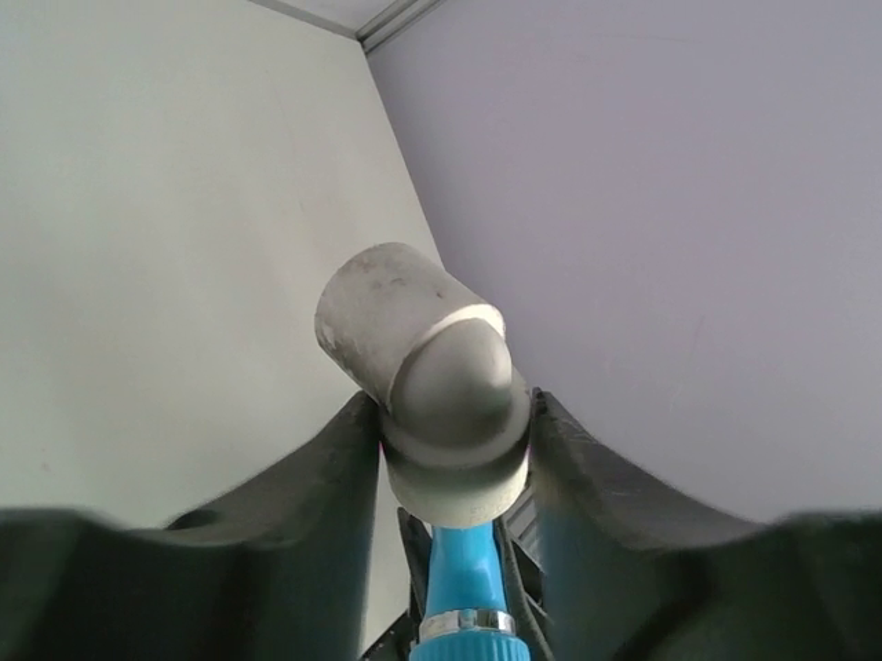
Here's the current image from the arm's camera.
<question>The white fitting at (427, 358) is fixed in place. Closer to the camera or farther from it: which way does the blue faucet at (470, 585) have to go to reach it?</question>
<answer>closer</answer>
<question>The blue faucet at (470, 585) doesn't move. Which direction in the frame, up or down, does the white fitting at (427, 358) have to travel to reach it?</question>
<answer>down</answer>
